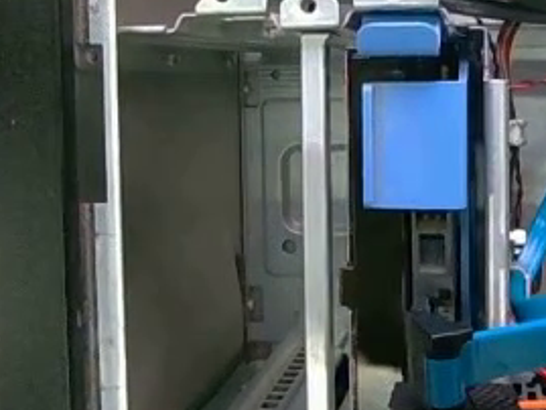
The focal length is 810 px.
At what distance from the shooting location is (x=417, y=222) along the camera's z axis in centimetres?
17.1

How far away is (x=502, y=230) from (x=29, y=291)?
0.099 metres

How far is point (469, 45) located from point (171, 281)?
12.3 centimetres

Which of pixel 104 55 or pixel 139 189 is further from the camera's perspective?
pixel 139 189

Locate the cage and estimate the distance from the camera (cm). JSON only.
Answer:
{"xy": [311, 224], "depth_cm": 17.4}

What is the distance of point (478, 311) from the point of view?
17.8cm

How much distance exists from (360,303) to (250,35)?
6.8 centimetres

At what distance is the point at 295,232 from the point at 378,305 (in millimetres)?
161

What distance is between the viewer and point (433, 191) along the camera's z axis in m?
0.164

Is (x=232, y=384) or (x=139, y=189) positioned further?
(x=232, y=384)

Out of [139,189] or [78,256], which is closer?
[78,256]

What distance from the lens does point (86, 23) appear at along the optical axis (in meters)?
0.166

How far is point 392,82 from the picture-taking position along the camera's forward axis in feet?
0.541

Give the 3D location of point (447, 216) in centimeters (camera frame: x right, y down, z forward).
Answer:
(3.7, 0.2, 16.9)

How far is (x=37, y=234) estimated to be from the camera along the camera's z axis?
0.170m

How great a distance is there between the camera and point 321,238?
17.4 cm

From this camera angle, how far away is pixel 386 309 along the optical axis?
175 mm

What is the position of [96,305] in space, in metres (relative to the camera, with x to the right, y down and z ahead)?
(-0.035, 0.020, 0.176)
